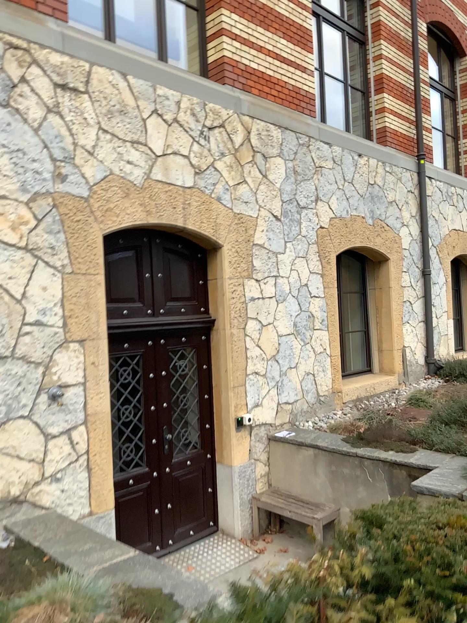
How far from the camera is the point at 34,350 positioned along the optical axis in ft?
11.9

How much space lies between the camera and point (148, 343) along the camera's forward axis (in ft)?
15.3

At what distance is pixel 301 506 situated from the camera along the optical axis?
4.82 metres

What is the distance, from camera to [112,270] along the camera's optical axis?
4.32 meters

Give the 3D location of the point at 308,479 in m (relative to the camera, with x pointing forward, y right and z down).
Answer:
(4.96, 0.73, 1.68)

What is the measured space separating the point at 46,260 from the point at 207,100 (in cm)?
227

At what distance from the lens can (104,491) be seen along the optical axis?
13.2 ft

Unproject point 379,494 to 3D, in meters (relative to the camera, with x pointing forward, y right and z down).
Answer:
(4.41, 1.26, 1.62)

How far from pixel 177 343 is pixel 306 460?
1681 millimetres

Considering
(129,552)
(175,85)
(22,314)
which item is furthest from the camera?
(175,85)

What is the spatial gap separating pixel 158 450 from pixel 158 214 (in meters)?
2.13

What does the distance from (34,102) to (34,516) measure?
111 inches

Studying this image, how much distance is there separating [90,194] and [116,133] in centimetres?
60

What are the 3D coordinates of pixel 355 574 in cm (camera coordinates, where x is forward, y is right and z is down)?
(128, 30, 67)

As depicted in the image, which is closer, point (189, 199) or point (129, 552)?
point (129, 552)

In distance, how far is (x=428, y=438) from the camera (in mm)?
4613

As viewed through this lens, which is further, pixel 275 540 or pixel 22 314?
pixel 275 540

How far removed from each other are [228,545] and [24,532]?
7.55 ft

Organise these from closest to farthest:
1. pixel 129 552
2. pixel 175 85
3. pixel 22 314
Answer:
pixel 129 552, pixel 22 314, pixel 175 85

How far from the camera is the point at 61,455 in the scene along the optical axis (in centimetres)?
374

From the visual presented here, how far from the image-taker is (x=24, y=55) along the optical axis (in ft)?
12.0

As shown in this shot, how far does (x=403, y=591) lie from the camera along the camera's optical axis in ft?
4.06
